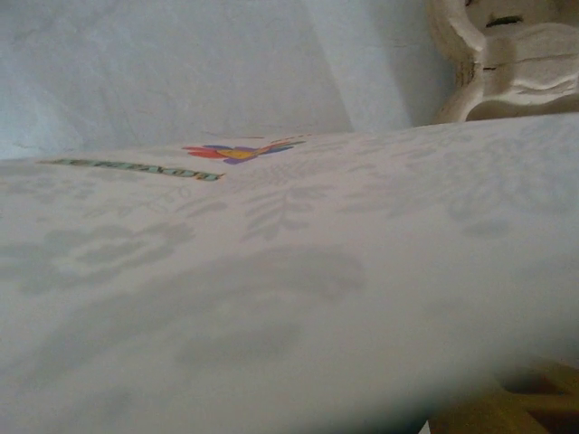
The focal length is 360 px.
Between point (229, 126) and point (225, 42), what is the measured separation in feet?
0.195

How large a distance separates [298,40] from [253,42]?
0.106 ft

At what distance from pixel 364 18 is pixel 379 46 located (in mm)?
22

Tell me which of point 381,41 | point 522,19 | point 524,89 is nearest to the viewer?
point 524,89

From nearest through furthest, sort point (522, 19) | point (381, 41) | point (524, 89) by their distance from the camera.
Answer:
point (524, 89) → point (522, 19) → point (381, 41)

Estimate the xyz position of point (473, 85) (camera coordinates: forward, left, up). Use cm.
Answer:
(19.3, -10.3, 7.3)

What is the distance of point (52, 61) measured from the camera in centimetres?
26.7

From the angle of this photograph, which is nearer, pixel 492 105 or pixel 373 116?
pixel 492 105

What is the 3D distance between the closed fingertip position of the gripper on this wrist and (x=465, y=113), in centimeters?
17.0

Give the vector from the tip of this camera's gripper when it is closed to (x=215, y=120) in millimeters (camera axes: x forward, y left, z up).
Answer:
(174, 54, 108)

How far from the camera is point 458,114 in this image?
0.197 meters

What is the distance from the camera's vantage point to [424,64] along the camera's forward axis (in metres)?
0.251

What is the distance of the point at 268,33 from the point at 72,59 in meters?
0.149

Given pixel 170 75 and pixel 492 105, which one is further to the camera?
pixel 170 75

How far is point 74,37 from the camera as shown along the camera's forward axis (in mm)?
264

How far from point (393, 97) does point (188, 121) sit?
0.501 ft

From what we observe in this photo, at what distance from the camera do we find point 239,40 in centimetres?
25.7

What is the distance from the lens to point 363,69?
0.255 m

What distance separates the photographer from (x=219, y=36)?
257 millimetres

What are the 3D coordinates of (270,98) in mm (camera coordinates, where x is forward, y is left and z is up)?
(262, 11, 89)

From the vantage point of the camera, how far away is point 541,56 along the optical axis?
18.3 cm

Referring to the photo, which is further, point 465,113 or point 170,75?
point 170,75

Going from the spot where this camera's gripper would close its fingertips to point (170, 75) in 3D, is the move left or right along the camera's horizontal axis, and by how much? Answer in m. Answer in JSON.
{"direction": "left", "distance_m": 0.087}

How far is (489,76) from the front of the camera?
0.623 ft

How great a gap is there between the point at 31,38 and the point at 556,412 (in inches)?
14.05

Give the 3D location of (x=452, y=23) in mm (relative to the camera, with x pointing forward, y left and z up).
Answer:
(184, -88, 102)
